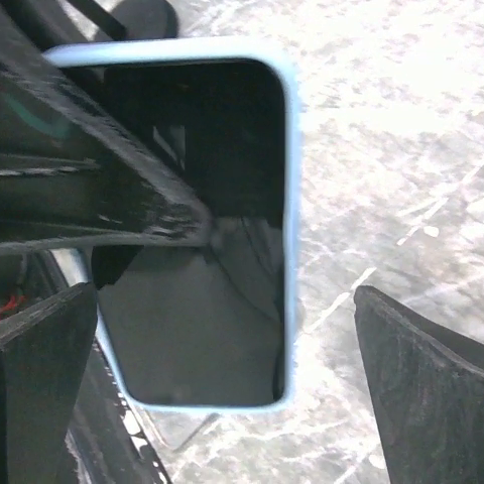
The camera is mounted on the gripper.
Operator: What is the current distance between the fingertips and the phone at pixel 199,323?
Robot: about 0.018 m
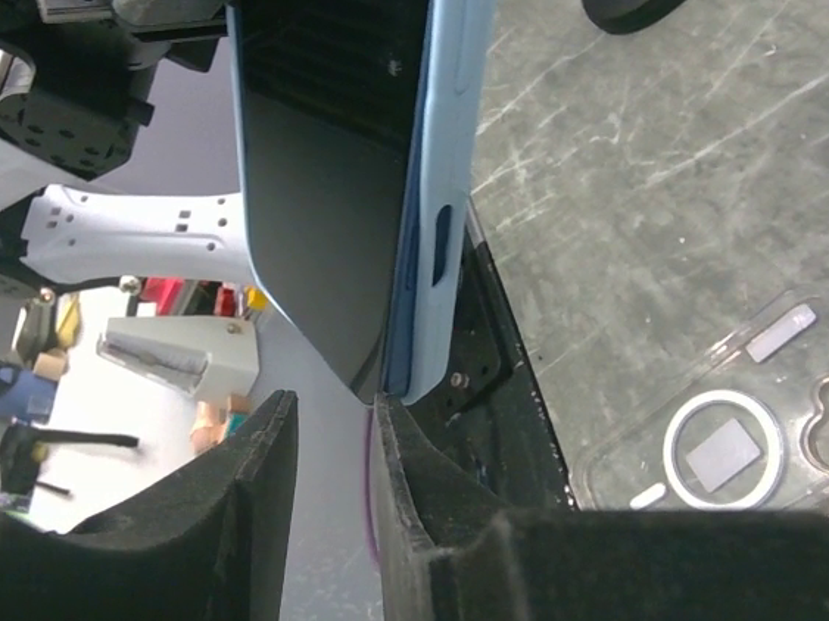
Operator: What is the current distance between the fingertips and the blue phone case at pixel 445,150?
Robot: about 0.066 m
